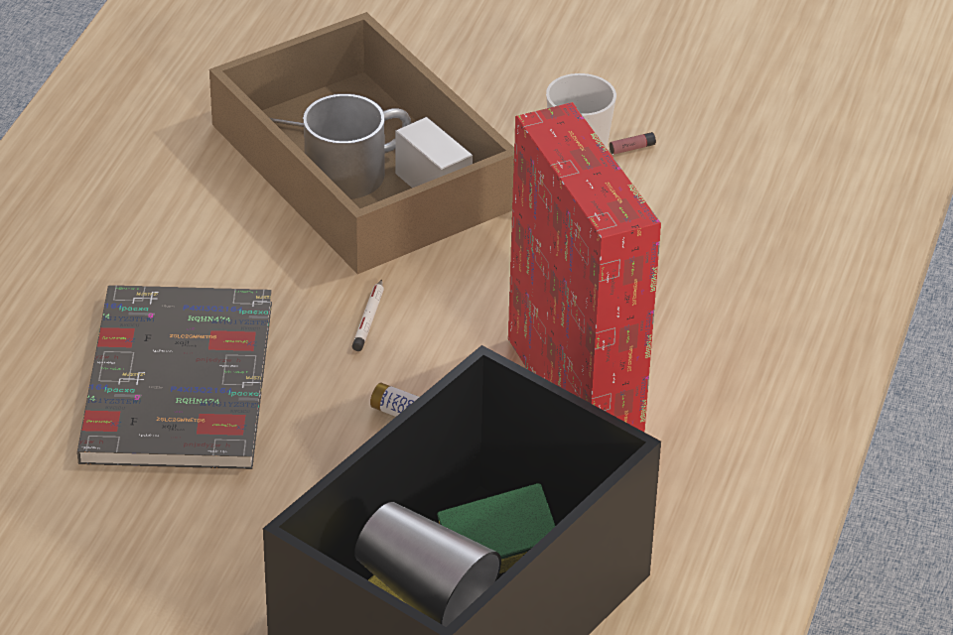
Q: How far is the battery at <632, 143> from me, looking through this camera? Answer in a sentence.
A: That's 3.04m.
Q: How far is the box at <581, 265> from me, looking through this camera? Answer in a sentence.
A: That's 2.56m.
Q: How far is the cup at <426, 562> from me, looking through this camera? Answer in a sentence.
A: That's 2.37m.
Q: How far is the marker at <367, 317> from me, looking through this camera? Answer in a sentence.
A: That's 2.82m.
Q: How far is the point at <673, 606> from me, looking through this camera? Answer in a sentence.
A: That's 2.54m.
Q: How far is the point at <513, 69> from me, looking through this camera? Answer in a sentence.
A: That's 3.15m.
